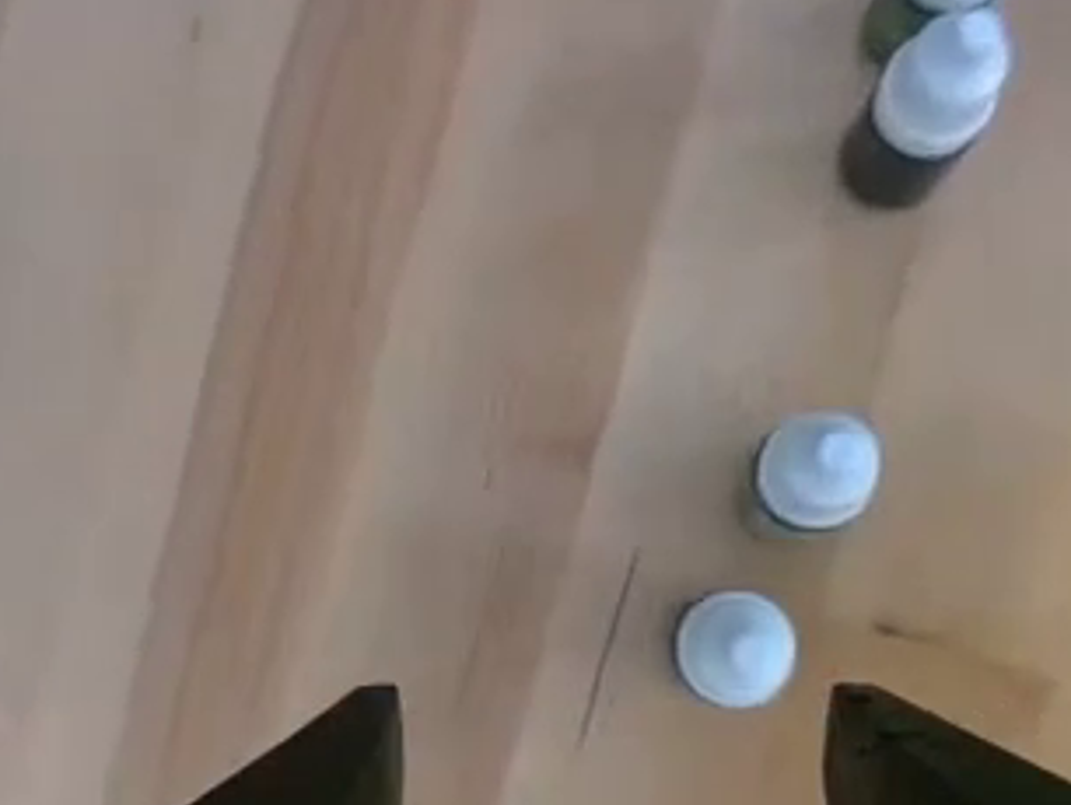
> Splitting the image with a vertical line between the round cap near (733, 642) and the small dark food coloring bottle near (929, 117), is the small dark food coloring bottle near (929, 117) in the left or right part?
right
> If you kept only the pixel columns with index above width / 2, would the small dark food coloring bottle near (929, 117) still be visible?
yes
> Which side of the photo is the round cap near (733, 642) on, right or left?
right
